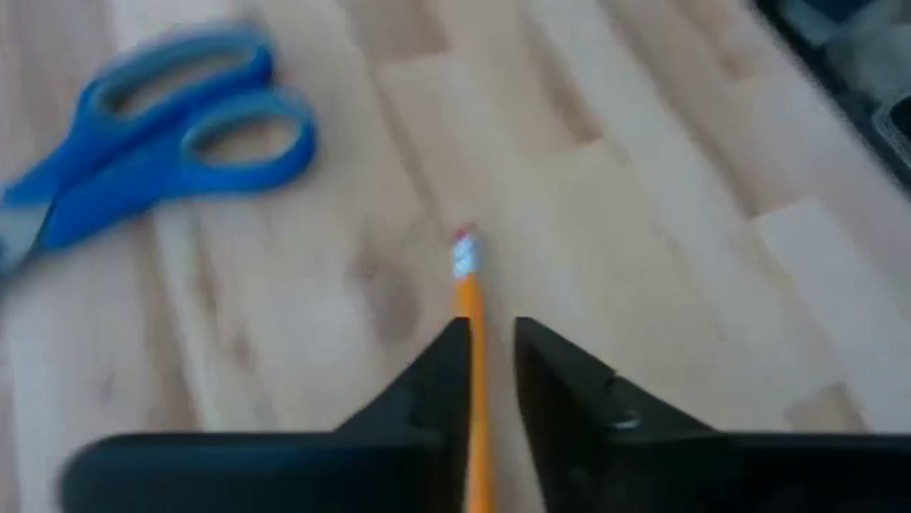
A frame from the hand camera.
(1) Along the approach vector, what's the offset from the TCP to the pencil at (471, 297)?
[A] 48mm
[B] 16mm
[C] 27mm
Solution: [A]
